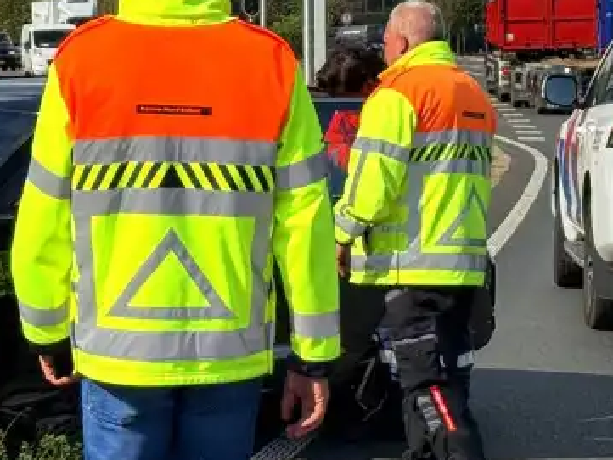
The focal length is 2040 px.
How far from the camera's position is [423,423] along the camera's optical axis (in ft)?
22.8

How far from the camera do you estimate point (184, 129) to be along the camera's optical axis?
156 inches

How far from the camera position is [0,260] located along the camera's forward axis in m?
7.05

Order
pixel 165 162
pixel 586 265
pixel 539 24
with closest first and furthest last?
pixel 165 162, pixel 586 265, pixel 539 24

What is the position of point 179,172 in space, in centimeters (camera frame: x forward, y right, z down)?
(397, -25, -11)

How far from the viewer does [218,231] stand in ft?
13.1

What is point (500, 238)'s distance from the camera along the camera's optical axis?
16.7m

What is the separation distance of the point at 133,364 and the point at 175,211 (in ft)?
1.01

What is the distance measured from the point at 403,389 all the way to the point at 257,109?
3167 mm

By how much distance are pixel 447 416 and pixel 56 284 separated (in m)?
3.05

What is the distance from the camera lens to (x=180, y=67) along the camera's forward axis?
3945 mm

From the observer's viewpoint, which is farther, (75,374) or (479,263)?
(479,263)

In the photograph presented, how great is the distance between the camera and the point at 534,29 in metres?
50.0

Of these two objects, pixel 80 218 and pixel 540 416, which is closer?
pixel 80 218

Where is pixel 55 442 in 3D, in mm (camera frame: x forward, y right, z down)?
(7063, -873, 737)

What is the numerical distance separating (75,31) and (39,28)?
68219 mm

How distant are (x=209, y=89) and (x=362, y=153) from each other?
9.07 feet

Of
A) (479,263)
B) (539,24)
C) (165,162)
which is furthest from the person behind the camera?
(539,24)

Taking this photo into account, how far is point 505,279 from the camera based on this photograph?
1373 cm

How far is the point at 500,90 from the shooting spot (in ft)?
183

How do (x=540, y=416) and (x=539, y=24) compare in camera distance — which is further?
(x=539, y=24)

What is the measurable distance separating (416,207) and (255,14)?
1880 inches

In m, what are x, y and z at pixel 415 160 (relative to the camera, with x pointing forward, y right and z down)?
(6.98, 0.37, -0.24)
